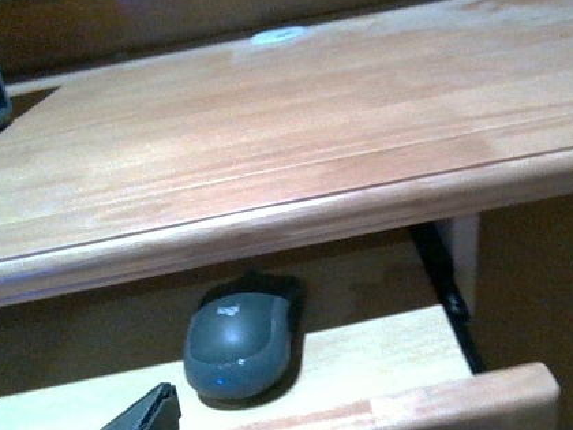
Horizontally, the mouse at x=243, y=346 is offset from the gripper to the left.
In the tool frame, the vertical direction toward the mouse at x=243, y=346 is down.
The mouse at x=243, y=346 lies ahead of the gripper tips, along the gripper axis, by 0.135 m.
